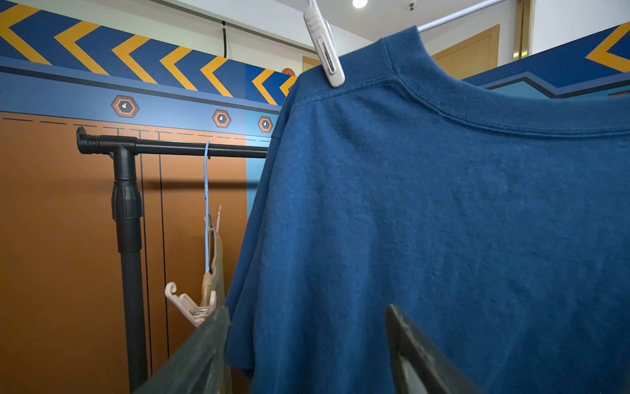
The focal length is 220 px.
Q: To point the jaws dead-on at the navy t-shirt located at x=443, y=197, how much should they move horizontally and vertically in the gripper's own frame?
A: Right 103mm, then up 9mm
Q: Give the horizontal offset in the image from the fingertips to the white clothespin located at x=320, y=25.
A: Right 9mm
Q: How far forward along the approach axis does the navy t-shirt sit relative to the gripper's fingertips?
A: 86mm
Q: How far back from the lens is the white clothespin located at x=320, y=25?
A: 167mm
